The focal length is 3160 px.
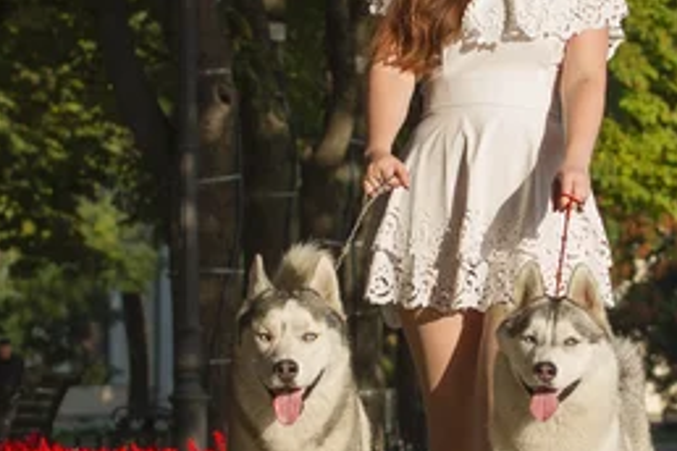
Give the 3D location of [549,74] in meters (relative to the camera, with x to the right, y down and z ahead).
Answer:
(0.74, -0.53, 11.02)

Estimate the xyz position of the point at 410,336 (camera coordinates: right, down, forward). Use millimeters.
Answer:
(256, 395, 11212)

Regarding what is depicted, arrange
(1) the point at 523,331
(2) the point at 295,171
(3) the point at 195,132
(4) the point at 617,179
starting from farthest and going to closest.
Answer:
(4) the point at 617,179
(2) the point at 295,171
(3) the point at 195,132
(1) the point at 523,331

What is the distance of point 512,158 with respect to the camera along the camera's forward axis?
35.9ft

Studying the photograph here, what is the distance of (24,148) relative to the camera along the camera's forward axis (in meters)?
43.2

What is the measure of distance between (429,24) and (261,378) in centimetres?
143

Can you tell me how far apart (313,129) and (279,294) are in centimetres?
3223

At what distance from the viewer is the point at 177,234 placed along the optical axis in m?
25.8

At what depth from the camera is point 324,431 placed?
34.5 ft

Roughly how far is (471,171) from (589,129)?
0.45 meters

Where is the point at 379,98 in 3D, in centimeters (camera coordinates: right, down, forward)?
(14, -45, 1111)

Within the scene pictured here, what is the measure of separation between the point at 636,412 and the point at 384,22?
1649 mm

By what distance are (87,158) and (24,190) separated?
1207 millimetres

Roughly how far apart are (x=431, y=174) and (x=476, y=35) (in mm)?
516

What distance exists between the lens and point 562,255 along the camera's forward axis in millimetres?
10577

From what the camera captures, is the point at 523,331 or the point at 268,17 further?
the point at 268,17

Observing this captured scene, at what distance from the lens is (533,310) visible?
10.0 metres

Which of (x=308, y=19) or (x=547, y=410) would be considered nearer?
(x=547, y=410)

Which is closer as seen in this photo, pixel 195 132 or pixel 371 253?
pixel 371 253

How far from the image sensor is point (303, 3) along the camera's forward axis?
121 feet

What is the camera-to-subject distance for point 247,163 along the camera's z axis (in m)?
32.1

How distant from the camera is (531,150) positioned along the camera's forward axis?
432 inches

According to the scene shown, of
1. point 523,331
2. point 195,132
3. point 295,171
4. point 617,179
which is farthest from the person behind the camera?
point 617,179
